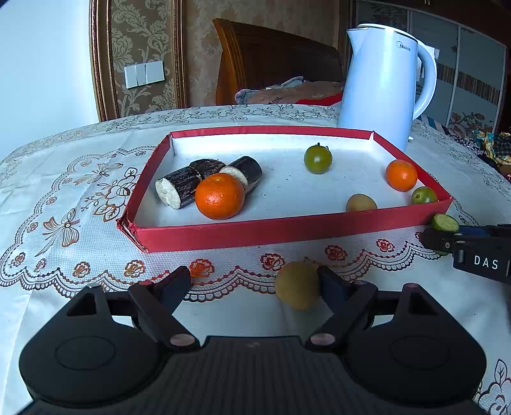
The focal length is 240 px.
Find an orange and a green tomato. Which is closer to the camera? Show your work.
Orange: at (220, 193), depth ≈ 19.5 cm
Green tomato: at (318, 156), depth ≈ 26.5 cm
Depths: 19.5 < 26.5
Answer: orange
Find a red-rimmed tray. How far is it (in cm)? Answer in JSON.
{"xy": [300, 206], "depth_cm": 23.1}
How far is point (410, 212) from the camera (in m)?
0.190
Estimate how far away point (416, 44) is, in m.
0.270
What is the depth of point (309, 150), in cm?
27.1
